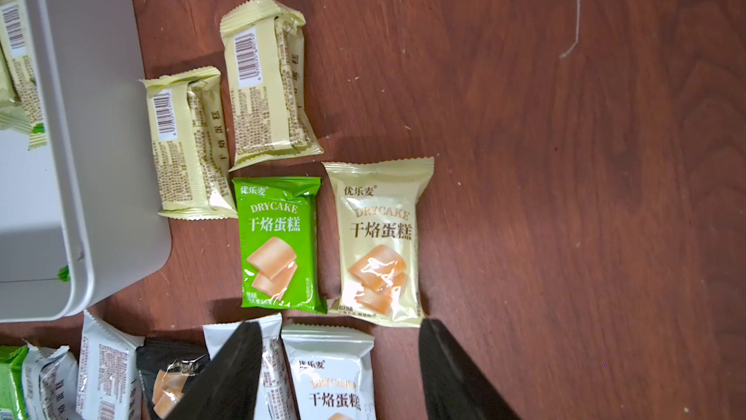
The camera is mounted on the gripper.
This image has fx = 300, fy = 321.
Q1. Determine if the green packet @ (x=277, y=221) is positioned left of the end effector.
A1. Yes.

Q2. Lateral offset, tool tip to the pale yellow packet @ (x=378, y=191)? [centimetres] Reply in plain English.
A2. Something like 1.5 cm to the right.

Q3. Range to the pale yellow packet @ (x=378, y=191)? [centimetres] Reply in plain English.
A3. About 14.7 cm.

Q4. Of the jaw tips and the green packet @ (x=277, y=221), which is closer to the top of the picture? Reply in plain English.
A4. The green packet @ (x=277, y=221) is nearer the top of the picture than the jaw tips.

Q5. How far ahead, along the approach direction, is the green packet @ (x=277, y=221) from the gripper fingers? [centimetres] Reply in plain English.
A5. 7.1 cm ahead.

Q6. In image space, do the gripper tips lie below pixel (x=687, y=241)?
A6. Yes.

